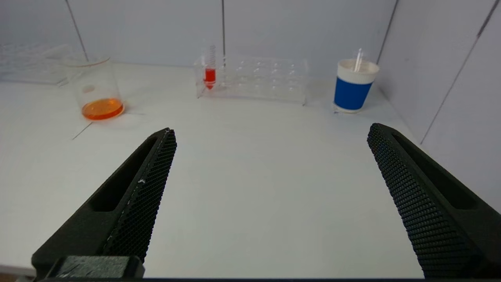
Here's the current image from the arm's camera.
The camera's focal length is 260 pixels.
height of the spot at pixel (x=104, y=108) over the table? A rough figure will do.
2 centimetres
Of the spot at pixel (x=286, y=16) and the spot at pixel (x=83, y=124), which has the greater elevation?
the spot at pixel (x=286, y=16)
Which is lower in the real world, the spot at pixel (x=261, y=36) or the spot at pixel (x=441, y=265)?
the spot at pixel (x=261, y=36)
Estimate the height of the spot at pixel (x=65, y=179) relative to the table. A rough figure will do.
0 centimetres
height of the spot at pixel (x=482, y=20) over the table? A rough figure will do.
19 centimetres
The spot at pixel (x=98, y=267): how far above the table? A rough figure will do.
20 centimetres
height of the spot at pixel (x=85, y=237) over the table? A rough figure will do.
20 centimetres
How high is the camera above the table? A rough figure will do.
26 centimetres
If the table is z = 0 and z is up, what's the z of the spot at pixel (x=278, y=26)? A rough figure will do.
11 centimetres
